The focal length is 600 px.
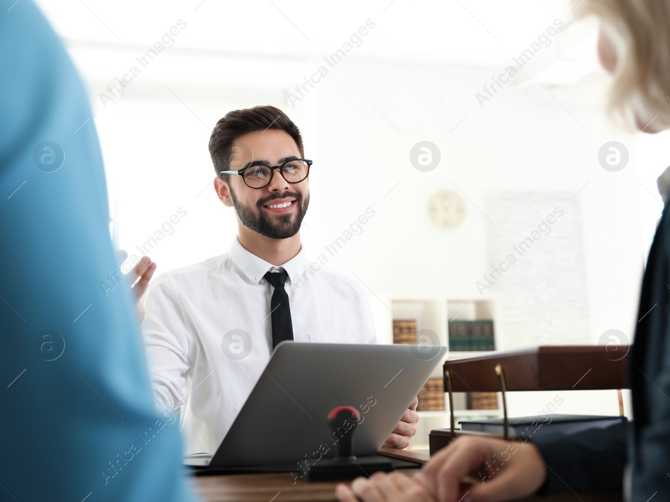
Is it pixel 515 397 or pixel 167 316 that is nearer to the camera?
pixel 167 316

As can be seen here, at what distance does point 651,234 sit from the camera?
5.66 m

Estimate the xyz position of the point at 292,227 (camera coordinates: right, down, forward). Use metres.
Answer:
(-0.17, -0.09, 2.42)

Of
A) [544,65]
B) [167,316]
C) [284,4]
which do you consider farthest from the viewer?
[544,65]

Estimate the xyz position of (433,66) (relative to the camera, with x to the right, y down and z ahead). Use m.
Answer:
(0.87, -1.64, 5.30)

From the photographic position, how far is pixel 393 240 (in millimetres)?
4944

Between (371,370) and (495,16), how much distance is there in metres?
4.14

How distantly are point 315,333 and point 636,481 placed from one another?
69.7 inches

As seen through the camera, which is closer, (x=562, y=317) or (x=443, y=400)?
(x=443, y=400)

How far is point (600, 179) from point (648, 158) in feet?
1.82

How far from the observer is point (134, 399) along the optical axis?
316mm

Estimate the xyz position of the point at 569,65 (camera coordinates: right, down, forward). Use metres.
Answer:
(1.95, -1.54, 4.97)

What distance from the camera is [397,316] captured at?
4.57m

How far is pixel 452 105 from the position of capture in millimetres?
5307

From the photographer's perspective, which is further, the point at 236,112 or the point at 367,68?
the point at 367,68

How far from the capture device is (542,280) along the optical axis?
5.17 meters

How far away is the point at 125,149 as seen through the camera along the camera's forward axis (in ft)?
15.2

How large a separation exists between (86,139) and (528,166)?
17.9ft

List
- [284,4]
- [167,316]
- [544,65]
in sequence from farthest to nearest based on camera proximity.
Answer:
[544,65], [284,4], [167,316]

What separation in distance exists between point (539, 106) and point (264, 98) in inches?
99.0

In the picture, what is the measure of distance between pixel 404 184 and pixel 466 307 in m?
1.15

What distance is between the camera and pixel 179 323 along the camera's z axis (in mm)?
2221

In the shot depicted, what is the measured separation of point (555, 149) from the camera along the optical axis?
5.48 meters
